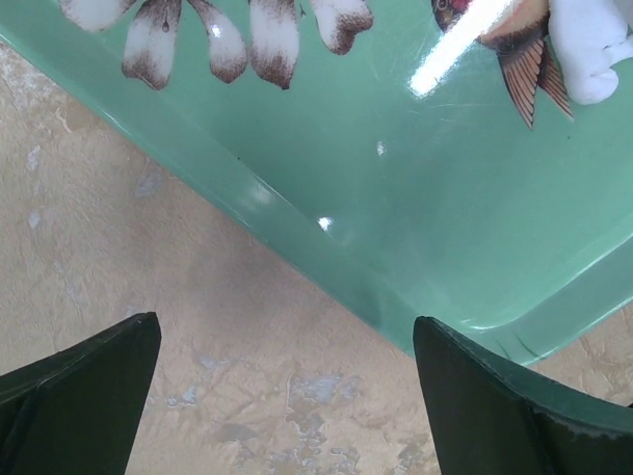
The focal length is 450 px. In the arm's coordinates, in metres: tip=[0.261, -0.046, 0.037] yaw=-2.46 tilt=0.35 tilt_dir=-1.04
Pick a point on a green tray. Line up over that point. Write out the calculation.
Green tray: at (481, 222)
Where the gripper would land: (283, 278)
Gap right in the image ≈ 0.075 m
Gap up in the image ≈ 0.023 m
Image right, in the arm's axes = (cos(yaw), sin(yaw)) = (cos(-2.46), sin(-2.46)) = (-0.777, -0.630)
Image up, in the arm's axes = (-sin(yaw), cos(yaw)) = (0.630, -0.777)
Move = gap right × image right + gap up × image up = 0.075 × (-0.777, -0.630) + 0.023 × (0.630, -0.777) = (-0.044, -0.065) m
Target = tip + move = (0.261, -0.046) + (-0.044, -0.065) = (0.217, -0.111) m
Length of the move = √((-0.044)² + (-0.065)²) = 0.078 m
Already lined up (within 0.02 m)? 0.078 ≥ 0.02, so no
